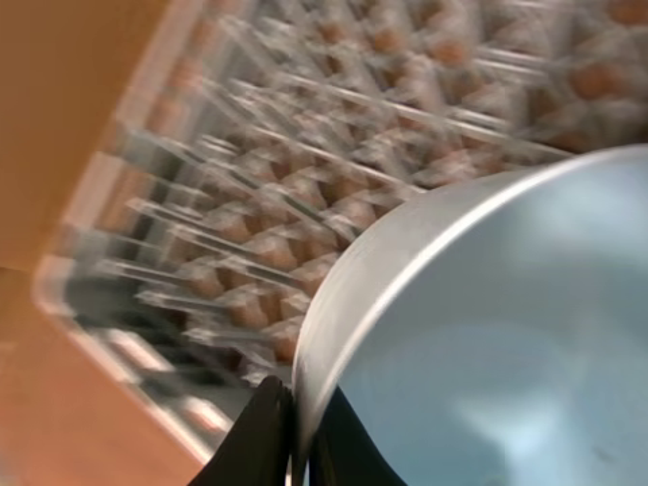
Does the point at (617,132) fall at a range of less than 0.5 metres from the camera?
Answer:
yes
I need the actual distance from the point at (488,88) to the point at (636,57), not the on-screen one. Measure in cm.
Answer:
8.8 centimetres
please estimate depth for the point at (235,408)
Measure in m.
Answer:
0.313 metres
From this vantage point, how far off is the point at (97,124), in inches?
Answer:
20.3 inches
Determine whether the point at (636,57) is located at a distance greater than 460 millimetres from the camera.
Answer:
no
